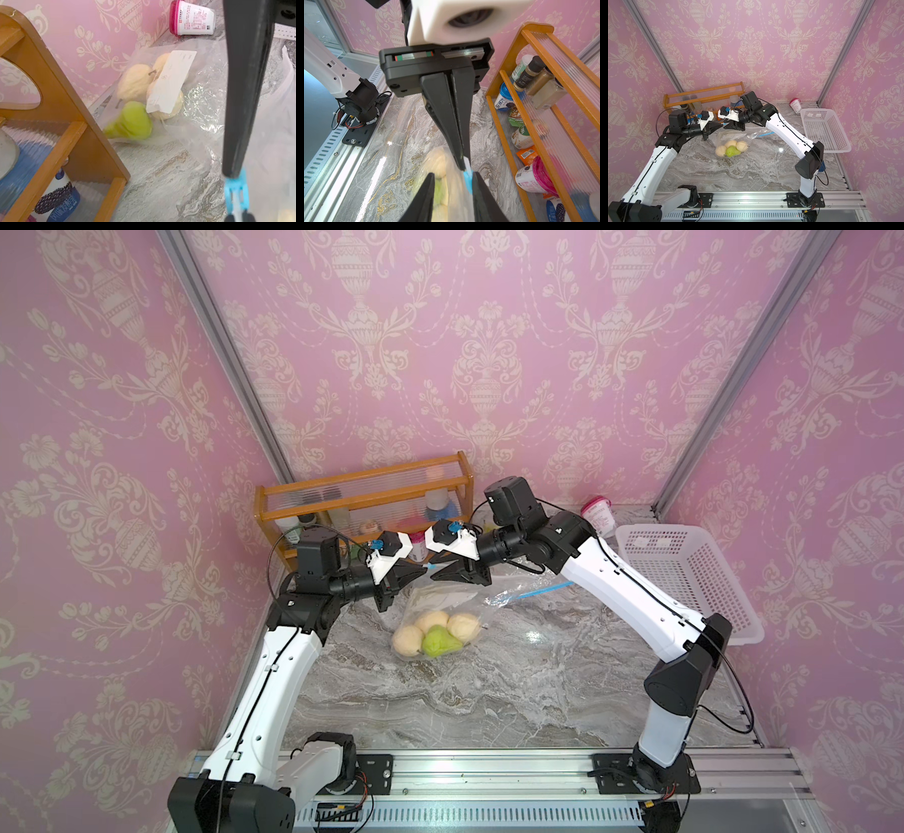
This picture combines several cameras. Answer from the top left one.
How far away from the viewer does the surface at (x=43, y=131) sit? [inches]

16.8 in.

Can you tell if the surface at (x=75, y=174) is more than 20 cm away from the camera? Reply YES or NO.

YES.

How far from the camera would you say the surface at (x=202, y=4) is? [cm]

84.5 cm.

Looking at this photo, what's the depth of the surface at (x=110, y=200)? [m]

0.475 m.

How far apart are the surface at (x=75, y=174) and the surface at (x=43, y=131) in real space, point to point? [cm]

12.7 cm.

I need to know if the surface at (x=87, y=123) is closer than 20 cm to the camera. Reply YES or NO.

NO.

